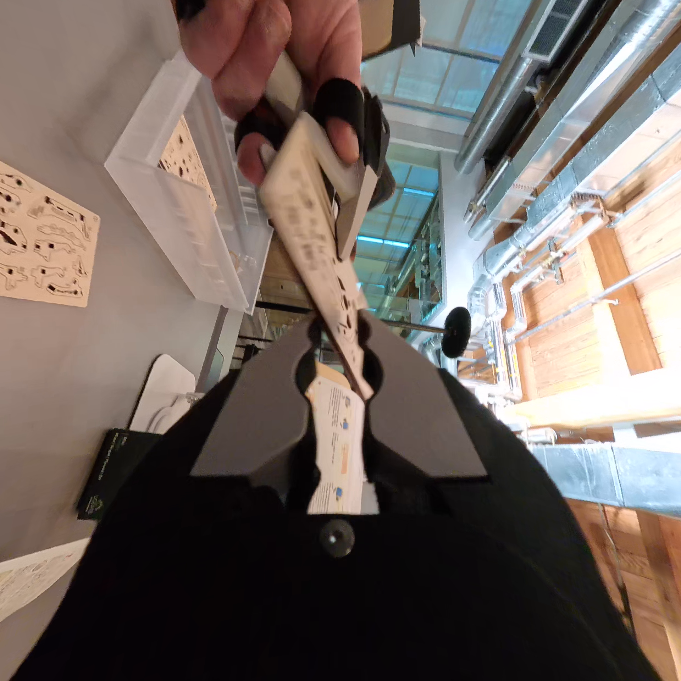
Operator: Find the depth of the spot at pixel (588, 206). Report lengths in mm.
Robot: Depth: 2457 mm.
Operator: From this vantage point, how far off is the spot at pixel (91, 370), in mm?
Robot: The camera is 303 mm from the spot at pixel (91, 370).
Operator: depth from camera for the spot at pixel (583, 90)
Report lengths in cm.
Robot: Depth: 235.7 cm.
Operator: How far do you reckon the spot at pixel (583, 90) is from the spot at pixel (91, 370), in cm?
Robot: Approximately 370.6 cm.
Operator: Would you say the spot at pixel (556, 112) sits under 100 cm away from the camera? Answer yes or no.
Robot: no
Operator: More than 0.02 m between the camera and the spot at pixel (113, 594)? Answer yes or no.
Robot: yes
